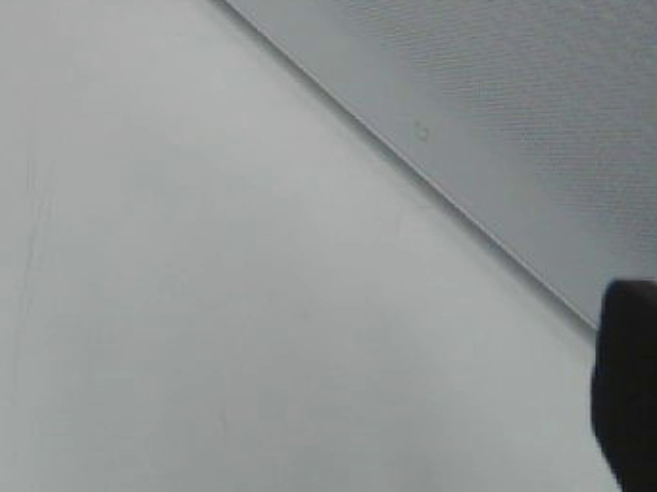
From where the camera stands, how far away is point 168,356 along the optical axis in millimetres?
385

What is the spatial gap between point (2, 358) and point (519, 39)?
235 mm

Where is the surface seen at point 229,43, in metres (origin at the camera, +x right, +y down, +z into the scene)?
(-0.052, -0.107, 0.491)

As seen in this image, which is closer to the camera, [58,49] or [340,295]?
[340,295]

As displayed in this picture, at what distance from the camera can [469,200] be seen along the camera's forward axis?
434mm

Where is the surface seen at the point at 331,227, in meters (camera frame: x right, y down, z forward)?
(0.001, -0.008, 0.429)

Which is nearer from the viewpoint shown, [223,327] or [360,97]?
[223,327]

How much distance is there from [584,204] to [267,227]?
0.134 metres

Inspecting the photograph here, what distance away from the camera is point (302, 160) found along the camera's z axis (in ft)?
1.476

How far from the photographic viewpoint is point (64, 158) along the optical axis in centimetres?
43.7

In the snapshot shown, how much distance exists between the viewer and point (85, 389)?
1.223 feet

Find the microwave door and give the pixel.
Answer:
(535, 2)

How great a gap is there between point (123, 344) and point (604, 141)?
199 mm

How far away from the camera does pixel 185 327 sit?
15.47 inches

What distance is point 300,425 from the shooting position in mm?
375

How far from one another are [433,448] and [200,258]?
12.2 centimetres

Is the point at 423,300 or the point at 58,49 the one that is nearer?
the point at 423,300

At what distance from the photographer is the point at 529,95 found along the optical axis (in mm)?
365
